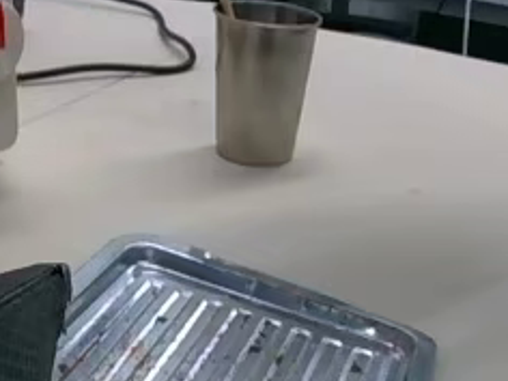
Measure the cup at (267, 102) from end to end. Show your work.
Actual span ≈ 10.1 cm
Edge pixels: (267, 3), (267, 164)
Span in the image = 164 - 3 = 161 px
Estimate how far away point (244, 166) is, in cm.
51.4
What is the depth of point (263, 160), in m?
0.515
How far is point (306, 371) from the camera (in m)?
0.323
